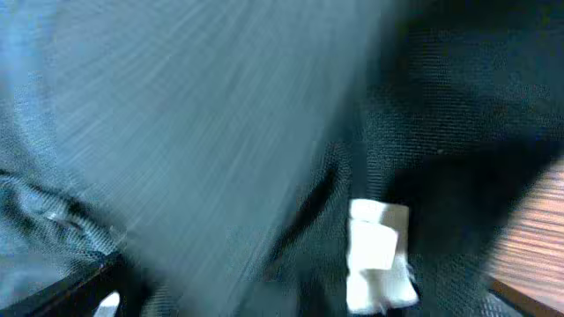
Prompt: How much is the distance from the point at column 148, row 44 to the point at column 425, row 50 in inches?
Response: About 4.8 in.

Prompt: Estimate the camera's range to the point at column 495, row 60. Give it in inches.
Response: About 4.0 in.

Prompt: What is the true 3D distance from the point at column 48, row 241 to the point at column 129, row 297 in inches?
Response: About 3.3 in.

Prompt: the camera and the point at column 537, row 120 more than 2.1 in apart?
Response: Yes.

Prompt: Which one is closer up, the point at column 425, row 50 or the point at column 148, row 44?
Response: The point at column 425, row 50.

